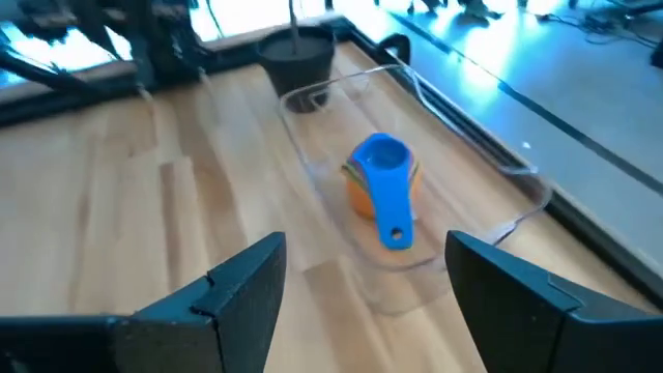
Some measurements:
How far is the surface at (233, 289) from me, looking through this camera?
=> It's about 0.066 m away.
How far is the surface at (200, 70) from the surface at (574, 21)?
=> Looks like 3.122 m.
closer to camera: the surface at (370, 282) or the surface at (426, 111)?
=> That would be the surface at (370, 282).
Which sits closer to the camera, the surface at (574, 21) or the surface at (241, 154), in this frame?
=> The surface at (241, 154) is nearer the lens.
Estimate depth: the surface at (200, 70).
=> It's roughly 0.627 m from the lens.
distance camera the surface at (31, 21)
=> Roughly 0.401 m from the viewpoint.
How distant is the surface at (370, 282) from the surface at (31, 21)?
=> About 0.503 m, straight-line.
